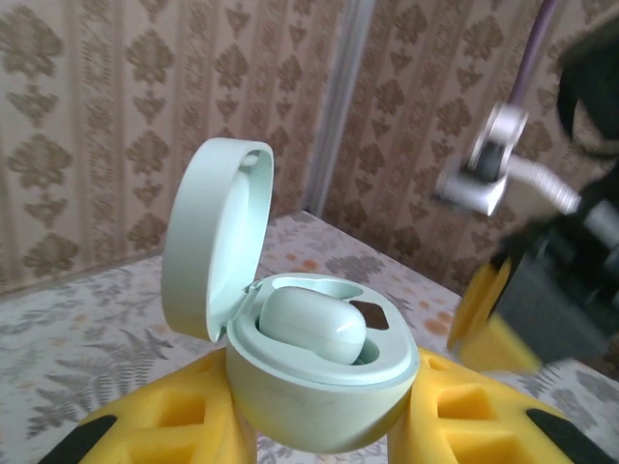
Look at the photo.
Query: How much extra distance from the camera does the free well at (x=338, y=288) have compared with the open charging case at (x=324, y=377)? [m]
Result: 0.044
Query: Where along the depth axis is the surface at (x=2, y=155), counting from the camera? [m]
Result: 0.430
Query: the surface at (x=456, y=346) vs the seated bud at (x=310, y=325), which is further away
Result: surface at (x=456, y=346)
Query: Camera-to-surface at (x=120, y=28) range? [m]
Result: 0.466
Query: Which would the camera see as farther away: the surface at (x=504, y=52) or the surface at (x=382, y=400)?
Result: surface at (x=504, y=52)
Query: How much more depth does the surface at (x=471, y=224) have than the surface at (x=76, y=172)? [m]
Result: 0.227
